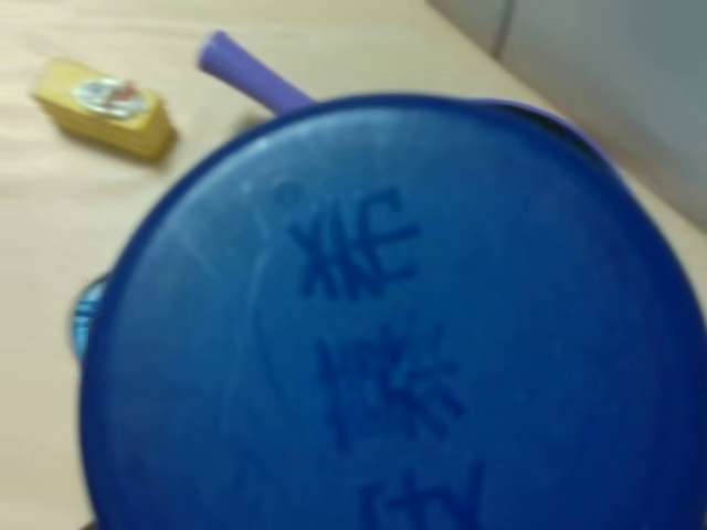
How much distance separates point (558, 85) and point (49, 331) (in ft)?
1.007

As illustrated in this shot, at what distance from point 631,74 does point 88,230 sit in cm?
30.0

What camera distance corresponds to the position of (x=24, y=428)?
0.327 metres

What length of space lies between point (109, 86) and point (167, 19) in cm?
6.9

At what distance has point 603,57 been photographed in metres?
0.367

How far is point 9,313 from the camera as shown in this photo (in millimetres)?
345

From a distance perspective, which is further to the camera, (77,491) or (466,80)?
(466,80)

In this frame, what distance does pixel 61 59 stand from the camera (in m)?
0.400

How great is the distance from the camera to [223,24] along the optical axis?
41.0 centimetres

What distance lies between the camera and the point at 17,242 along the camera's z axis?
0.359m

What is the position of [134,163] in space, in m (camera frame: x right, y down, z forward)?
(-0.123, -0.057, 0.376)

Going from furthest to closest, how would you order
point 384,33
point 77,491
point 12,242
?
point 384,33, point 12,242, point 77,491

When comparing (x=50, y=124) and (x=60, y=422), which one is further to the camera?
(x=50, y=124)

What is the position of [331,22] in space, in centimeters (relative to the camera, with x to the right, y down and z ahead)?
(-1.4, -14.6, 40.6)

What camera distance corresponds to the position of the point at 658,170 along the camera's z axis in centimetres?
37.1

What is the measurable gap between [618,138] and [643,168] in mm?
22

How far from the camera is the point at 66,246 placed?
1.173 ft
